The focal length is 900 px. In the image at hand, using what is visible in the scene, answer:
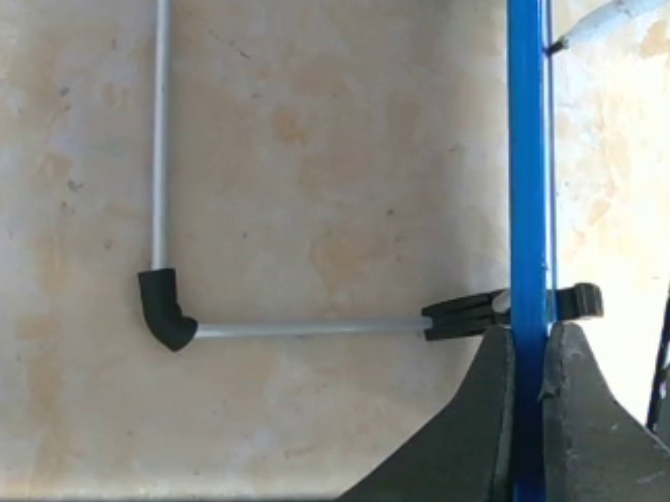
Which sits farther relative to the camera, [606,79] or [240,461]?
[606,79]

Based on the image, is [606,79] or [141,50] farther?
[606,79]

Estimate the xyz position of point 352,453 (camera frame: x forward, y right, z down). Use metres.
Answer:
(0.321, 0.007, 0.071)

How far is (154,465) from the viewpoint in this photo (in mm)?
287

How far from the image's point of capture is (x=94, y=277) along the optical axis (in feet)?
0.935

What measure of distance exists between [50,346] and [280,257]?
7.6 centimetres

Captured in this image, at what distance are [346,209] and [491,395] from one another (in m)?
0.221

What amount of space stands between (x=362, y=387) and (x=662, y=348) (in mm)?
166

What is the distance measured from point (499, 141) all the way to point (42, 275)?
18.1 cm

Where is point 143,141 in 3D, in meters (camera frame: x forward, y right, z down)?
(0.296, -0.057, -0.034)

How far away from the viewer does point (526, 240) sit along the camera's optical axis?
0.140 m

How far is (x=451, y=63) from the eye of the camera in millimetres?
359

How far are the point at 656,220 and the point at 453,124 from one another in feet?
0.414

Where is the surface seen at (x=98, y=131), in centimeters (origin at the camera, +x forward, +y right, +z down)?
(29.0, -6.9, -3.6)

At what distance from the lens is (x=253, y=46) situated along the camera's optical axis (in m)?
0.317

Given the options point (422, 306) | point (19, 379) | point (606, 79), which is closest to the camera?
point (19, 379)

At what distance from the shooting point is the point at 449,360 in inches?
13.57

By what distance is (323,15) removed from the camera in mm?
332

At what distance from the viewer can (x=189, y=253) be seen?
0.300m

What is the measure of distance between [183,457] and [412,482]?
0.219 metres

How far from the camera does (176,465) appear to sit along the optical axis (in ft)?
0.955

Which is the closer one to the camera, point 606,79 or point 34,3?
point 34,3

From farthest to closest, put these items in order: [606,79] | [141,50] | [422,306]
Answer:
[606,79] → [422,306] → [141,50]
